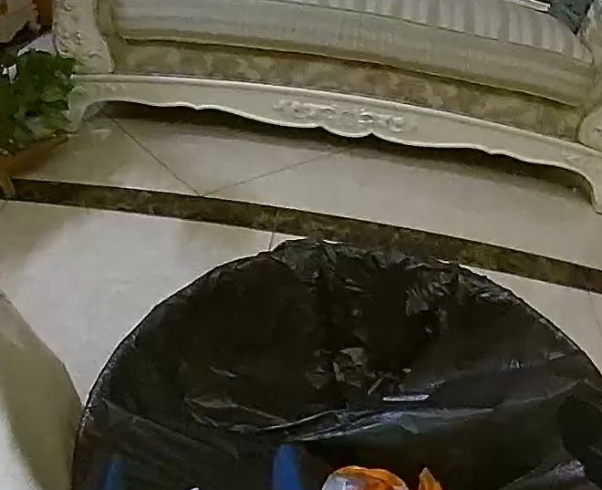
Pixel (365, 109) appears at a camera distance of 4.7ft.
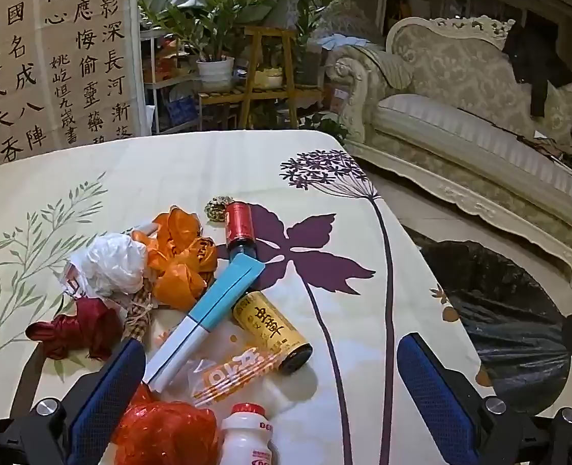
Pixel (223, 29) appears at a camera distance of 3.5ft.
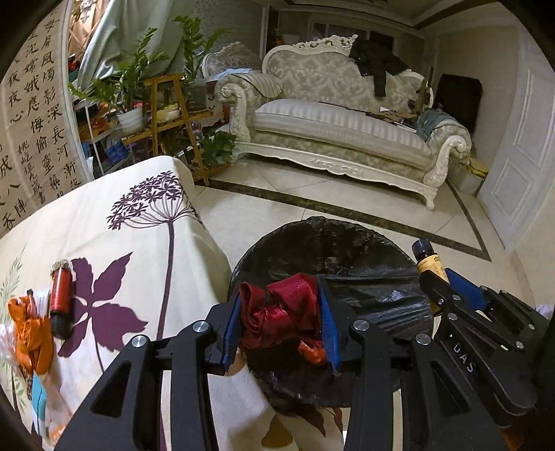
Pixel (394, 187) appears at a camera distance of 4.9ft.
